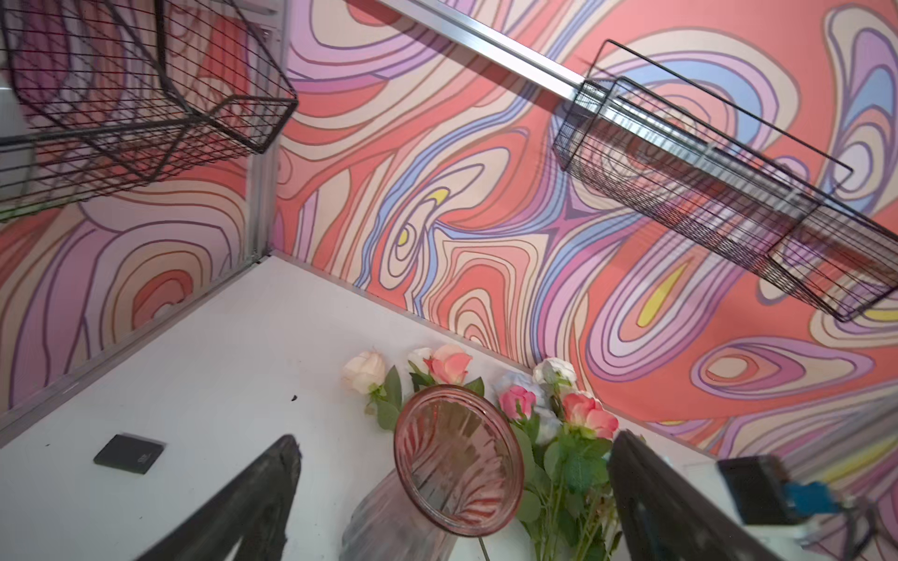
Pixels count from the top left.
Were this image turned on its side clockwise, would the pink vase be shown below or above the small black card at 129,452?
below

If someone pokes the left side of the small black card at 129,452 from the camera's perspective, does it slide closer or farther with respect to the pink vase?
closer

